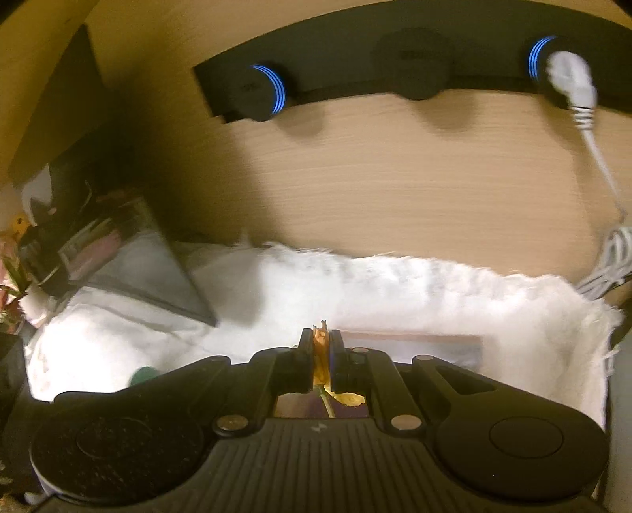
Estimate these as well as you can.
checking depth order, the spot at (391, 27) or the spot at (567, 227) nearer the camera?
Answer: The spot at (391, 27).
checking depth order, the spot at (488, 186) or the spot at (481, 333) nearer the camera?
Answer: The spot at (488, 186).
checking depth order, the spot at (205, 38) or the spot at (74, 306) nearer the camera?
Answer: The spot at (205, 38).
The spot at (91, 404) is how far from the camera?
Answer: 4.8 cm.
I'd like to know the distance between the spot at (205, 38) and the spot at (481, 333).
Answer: 49.1 cm.
